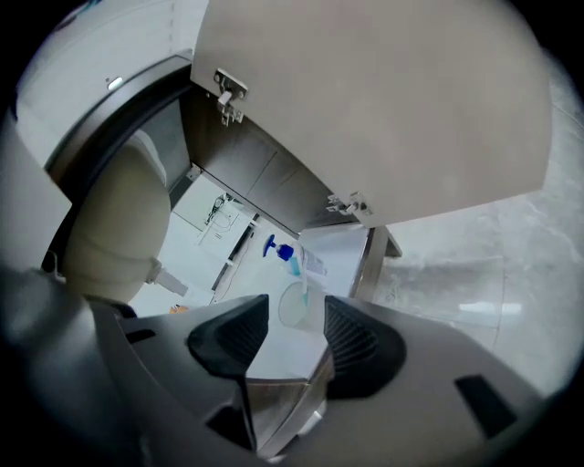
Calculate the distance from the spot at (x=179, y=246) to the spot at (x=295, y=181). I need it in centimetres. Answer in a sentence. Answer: The spot at (x=179, y=246) and the spot at (x=295, y=181) sit about 322.0 centimetres from each other.
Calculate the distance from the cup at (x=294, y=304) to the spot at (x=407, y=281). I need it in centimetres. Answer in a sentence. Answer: The cup at (x=294, y=304) and the spot at (x=407, y=281) sit about 35.2 centimetres from each other.
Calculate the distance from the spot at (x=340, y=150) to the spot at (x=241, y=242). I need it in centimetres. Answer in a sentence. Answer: The spot at (x=340, y=150) and the spot at (x=241, y=242) sit about 293.1 centimetres from each other.
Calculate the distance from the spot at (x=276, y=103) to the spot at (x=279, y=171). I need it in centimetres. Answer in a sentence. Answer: The spot at (x=276, y=103) and the spot at (x=279, y=171) sit about 16.3 centimetres from each other.
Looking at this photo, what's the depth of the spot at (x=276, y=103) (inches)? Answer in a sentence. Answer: The camera sees the spot at (x=276, y=103) at a depth of 5.7 inches.
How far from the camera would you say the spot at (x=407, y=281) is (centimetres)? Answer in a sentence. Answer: In camera coordinates, the spot at (x=407, y=281) has a depth of 34.3 centimetres.
